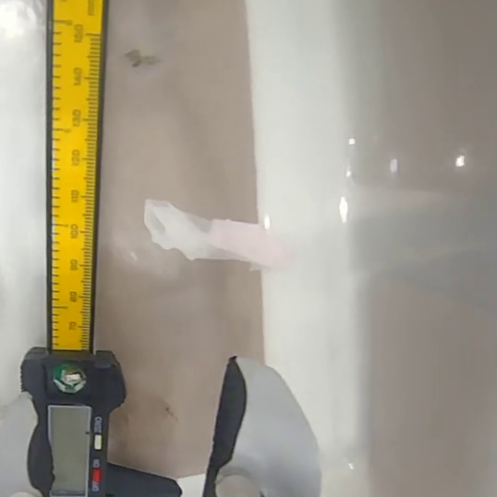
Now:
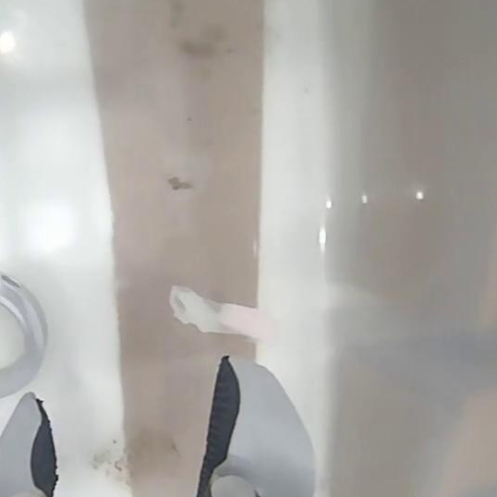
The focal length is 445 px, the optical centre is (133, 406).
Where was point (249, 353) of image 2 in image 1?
[253, 285]
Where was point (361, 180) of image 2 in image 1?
[382, 39]
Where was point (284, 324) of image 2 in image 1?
[295, 243]
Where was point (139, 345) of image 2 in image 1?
[112, 281]
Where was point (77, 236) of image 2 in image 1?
[17, 142]
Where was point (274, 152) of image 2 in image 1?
[263, 8]
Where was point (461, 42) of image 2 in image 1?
out of view
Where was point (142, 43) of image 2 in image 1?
out of view
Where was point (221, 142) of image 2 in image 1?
out of view
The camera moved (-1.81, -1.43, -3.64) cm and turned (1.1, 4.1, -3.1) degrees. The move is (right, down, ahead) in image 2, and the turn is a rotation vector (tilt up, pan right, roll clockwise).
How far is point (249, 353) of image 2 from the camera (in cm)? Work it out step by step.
Same point in image 1: (253, 285)
Lens distortion: small
Without the rotation = (253, 285) rotated by (-1.1, -4.1, 3.1) degrees = (225, 302)
Parallax in y = 302 - 353 = -51 px
Pixels from centre = 302 - 406 = -104 px
Depth = (focal length * move down - pixels from centre * move ahead) / parallax = (445 * (-1.43) - (-104) * (-3.64)) / (-51) = (-636.35 - 378.56) / (-51) = -1014.91 / (-51) = 19.9 cm
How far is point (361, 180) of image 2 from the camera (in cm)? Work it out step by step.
Same point in image 1: (382, 39)
Lens distortion: too large to triangulate
Estimated depth ≈ 16.4 cm
